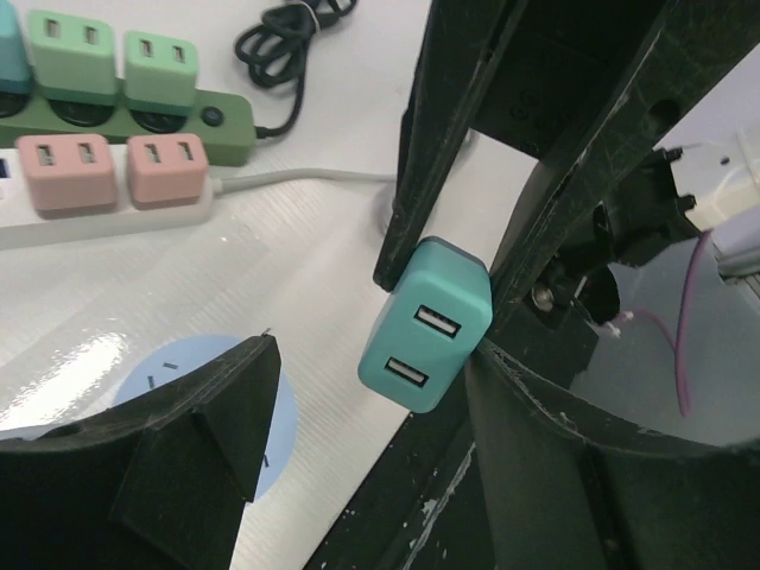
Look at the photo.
**If this photo were flipped left to right, which half would the brownish-pink USB plug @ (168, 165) appear in, right or left?**
right

**If the arm must stay on the far side of the brownish-pink USB plug from the white power strip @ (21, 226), which side of the brownish-pink USB plug should it be on, right or left?**
right

